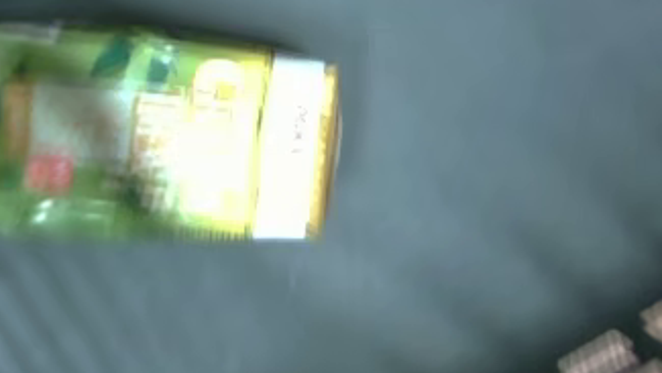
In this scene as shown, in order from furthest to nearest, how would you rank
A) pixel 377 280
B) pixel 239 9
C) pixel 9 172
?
pixel 377 280 → pixel 239 9 → pixel 9 172

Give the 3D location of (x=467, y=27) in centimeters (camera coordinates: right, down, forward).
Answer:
(5.0, -5.9, 25.6)

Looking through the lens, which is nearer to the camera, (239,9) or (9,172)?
(9,172)

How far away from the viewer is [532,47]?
10.32 inches

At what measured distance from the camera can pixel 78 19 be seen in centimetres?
23.0

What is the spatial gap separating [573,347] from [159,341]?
161 mm

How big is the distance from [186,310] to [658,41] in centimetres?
20.9

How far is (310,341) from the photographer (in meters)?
0.262

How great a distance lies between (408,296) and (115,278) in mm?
115

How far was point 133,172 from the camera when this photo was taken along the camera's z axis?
211 mm

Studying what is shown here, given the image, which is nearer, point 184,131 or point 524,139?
point 184,131

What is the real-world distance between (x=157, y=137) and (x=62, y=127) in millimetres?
31

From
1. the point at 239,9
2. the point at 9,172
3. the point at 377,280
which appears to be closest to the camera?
the point at 9,172

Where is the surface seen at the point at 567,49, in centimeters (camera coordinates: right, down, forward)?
(8.8, -5.2, 26.5)

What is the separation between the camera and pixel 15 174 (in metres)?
0.206

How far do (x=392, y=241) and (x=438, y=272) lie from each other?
23 millimetres

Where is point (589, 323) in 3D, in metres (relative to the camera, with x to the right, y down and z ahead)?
(0.101, 0.054, 0.275)

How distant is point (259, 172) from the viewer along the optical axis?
8.49 inches

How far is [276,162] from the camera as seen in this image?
0.216 meters

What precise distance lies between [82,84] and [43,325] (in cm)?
10.1

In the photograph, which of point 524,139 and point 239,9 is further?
point 524,139

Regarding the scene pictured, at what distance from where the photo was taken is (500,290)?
273 mm

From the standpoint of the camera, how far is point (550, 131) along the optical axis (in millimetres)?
268
